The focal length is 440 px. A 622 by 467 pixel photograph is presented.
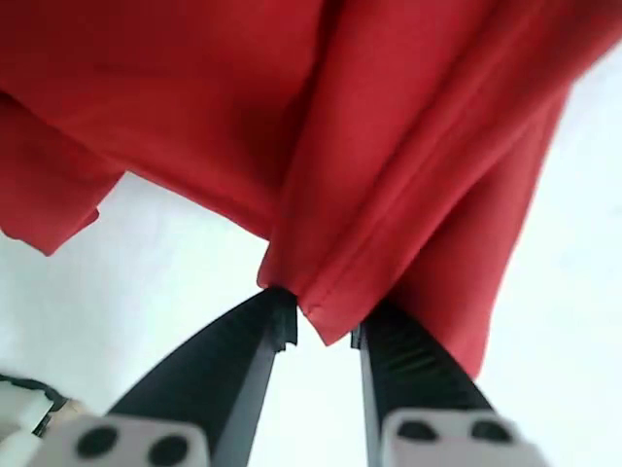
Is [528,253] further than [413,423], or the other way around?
[528,253]

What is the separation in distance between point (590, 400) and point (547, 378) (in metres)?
0.02

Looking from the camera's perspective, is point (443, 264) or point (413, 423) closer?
point (413, 423)

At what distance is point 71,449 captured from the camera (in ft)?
0.23

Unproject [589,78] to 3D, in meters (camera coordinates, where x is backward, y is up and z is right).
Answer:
(-0.107, 0.038, 0.066)

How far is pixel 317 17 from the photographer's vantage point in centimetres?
10.5

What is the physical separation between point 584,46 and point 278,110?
0.239ft

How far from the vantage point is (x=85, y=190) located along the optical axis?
126 millimetres

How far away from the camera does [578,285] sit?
138mm

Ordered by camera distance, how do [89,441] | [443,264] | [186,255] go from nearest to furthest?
[89,441] → [443,264] → [186,255]

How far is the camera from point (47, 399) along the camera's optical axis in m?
0.20

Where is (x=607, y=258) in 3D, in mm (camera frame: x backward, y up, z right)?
(-132, -7, 86)

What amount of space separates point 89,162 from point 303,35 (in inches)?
2.74

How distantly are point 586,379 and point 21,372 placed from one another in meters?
0.23

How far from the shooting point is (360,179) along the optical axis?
11.4 centimetres

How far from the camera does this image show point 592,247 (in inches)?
5.13

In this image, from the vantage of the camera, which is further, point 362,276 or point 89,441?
point 362,276

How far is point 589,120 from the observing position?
0.11m

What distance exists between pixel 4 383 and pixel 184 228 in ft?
0.42

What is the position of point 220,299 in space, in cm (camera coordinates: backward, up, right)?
(-15.8, -2.4, -3.6)

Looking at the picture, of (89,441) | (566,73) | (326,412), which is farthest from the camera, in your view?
(326,412)

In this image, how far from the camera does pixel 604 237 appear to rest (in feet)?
0.42

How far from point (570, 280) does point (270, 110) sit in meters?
0.10
